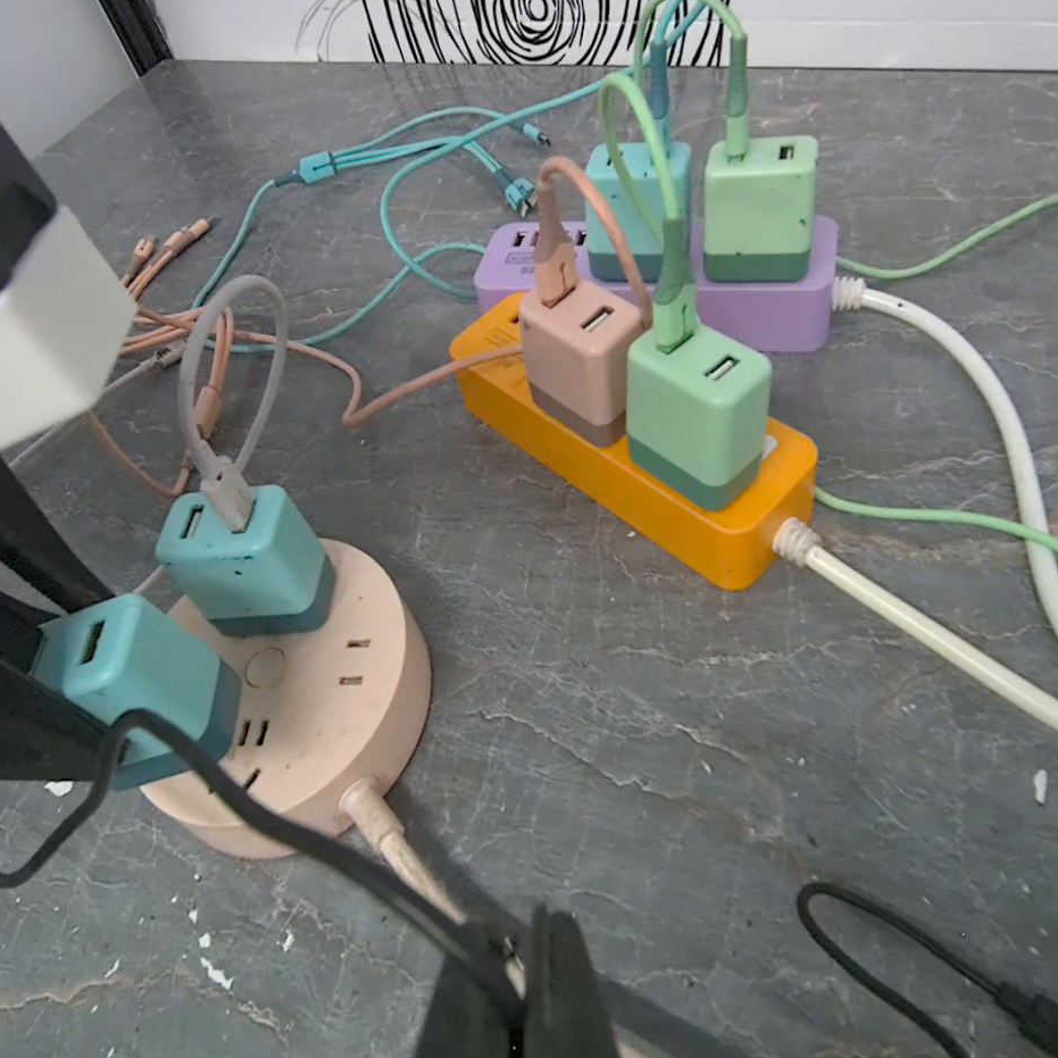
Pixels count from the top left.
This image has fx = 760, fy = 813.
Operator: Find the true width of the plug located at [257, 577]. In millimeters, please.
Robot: Approx. 44 millimetres
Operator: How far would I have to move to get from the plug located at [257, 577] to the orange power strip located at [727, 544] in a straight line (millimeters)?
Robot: Approx. 151 millimetres
